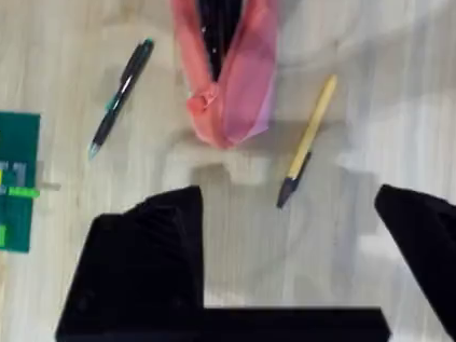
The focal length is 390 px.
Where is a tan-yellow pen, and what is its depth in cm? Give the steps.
Position in the image: (291, 181)
Endpoints: (280, 207), (336, 76)
Size in pixels = √((336 − 280)² + (207 − 76)²) = 142 px
Real size ≈ 14.5 cm
Depth = focal length × real size ÷ size in pixels = 390 × 14.5 ÷ 142 = 39.8 cm
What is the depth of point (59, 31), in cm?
45.3
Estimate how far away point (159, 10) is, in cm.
43.4
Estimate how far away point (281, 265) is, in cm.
41.4
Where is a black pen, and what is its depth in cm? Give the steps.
Position in the image: (142, 52)
Endpoints: (89, 157), (148, 39)
Size in pixels = √((148 − 89)² + (157 − 39)²) = 132 px
Real size ≈ 14.7 cm
Depth = focal length × real size ÷ size in pixels = 390 × 14.7 ÷ 132 = 43.4 cm
